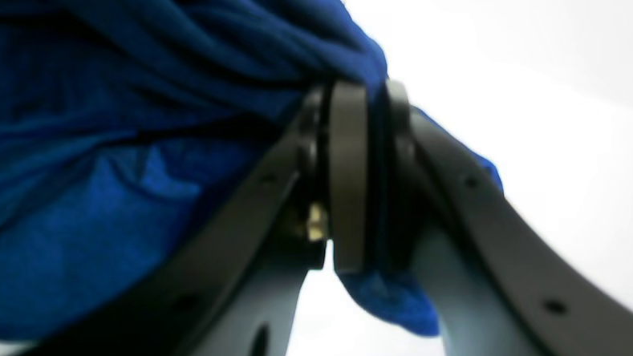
camera to pixel x=619, y=211 distance pls -> 36.2 centimeters
Tell which is farther away: pixel x=327, y=299 or pixel x=199, y=281. -> Pixel x=327, y=299
Estimate the distance that separates pixel x=414, y=184 and pixel x=619, y=211. -> 37.1 centimeters
